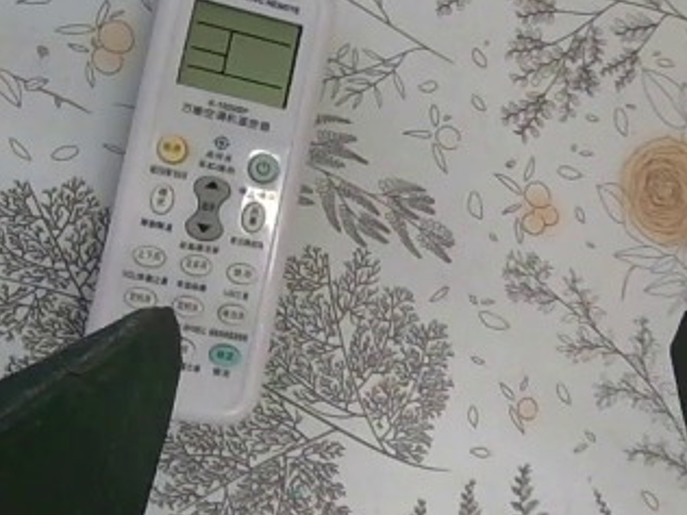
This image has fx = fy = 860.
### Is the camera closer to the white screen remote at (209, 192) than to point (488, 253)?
yes

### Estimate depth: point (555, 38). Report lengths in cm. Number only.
28.6

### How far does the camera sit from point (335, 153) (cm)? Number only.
27.1

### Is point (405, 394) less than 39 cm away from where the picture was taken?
yes

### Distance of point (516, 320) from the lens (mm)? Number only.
283

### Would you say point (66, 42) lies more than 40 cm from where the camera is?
no

